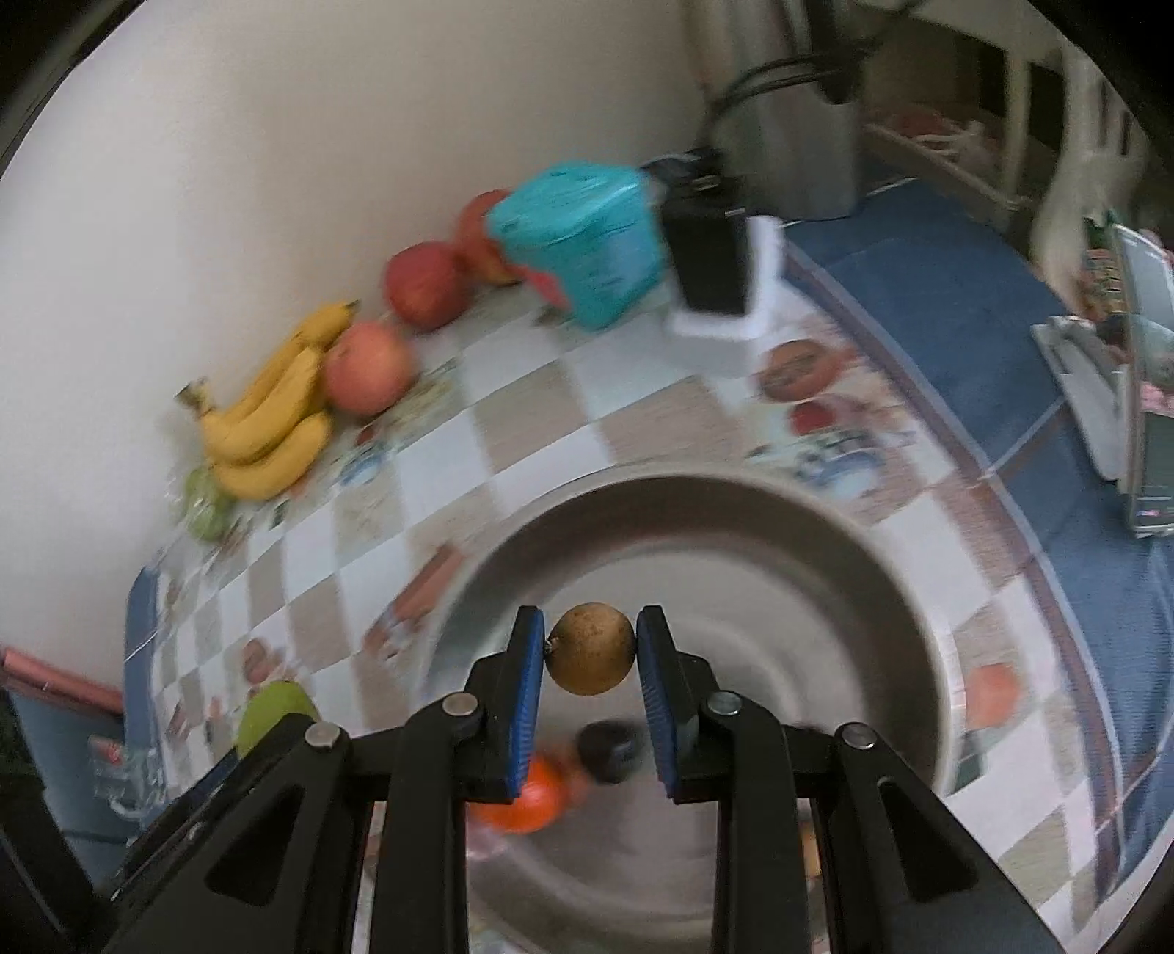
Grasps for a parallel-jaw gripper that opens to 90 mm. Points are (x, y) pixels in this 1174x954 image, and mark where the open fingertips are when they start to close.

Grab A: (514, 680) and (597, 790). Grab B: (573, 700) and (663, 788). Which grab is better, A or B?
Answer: B

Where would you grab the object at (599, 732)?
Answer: [[589, 700], [638, 797]]

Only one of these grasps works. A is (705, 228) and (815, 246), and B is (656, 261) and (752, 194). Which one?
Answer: B

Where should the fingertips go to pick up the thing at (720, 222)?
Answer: [[637, 213], [797, 225]]

